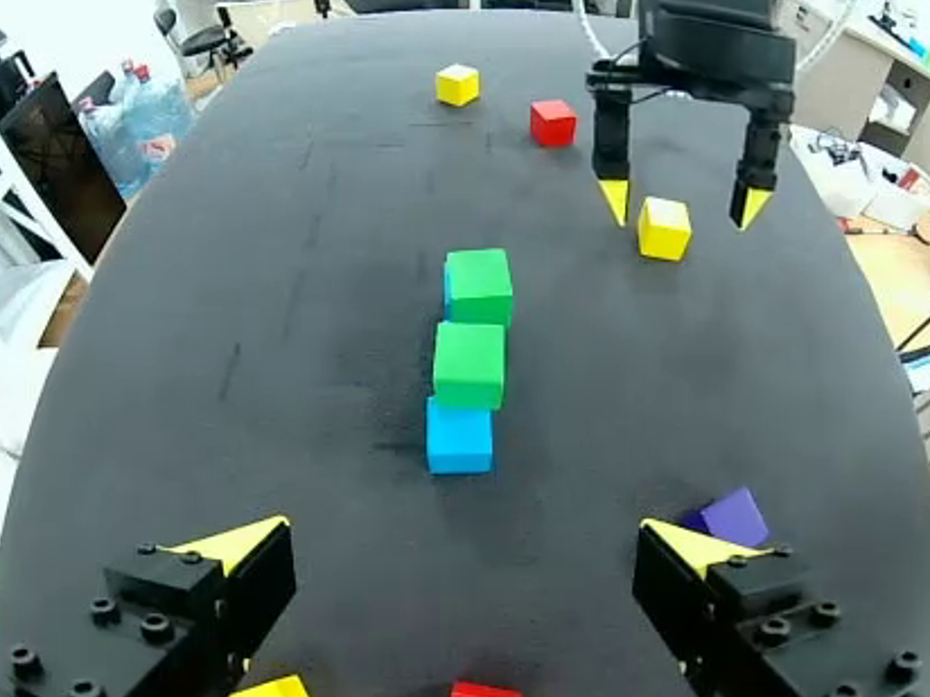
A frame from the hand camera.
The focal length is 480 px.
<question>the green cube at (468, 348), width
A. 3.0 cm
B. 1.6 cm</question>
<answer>A.</answer>
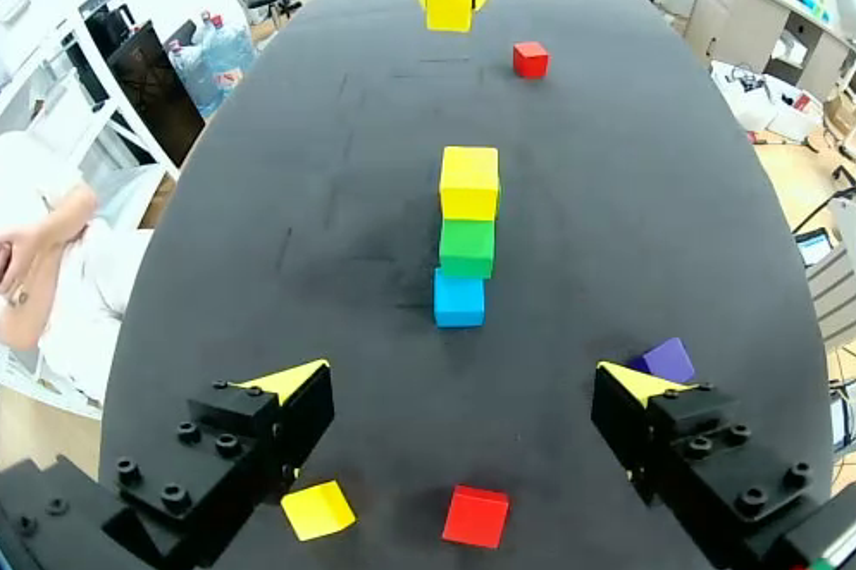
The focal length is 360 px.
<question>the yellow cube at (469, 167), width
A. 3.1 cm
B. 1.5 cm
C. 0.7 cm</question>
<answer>A.</answer>
